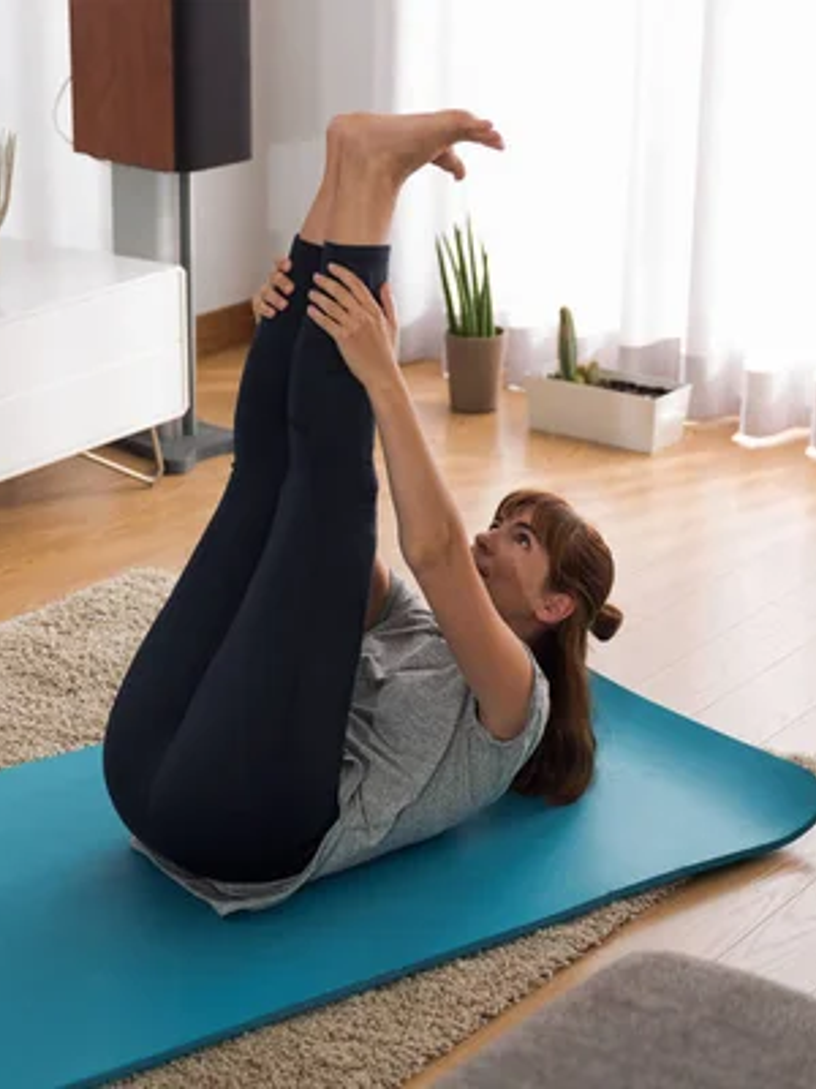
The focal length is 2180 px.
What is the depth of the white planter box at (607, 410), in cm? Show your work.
Edge pixels: (527, 404), (685, 422)
Actual size ≈ 33.1 cm
Size in pixels = √((685 − 527)² + (422 − 404)²) = 159 px
Depth = focal length × actual size ÷ size in pixels = 2180 × 33.1 ÷ 159 = 453.8 cm
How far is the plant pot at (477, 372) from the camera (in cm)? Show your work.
Edge pixels: (473, 336), (473, 414)
Actual size ≈ 17.0 cm
Size in pixels = 414 − 336 = 78 px
Depth = focal length × actual size ÷ size in pixels = 2180 × 17.0 ÷ 78 = 475.1 cm
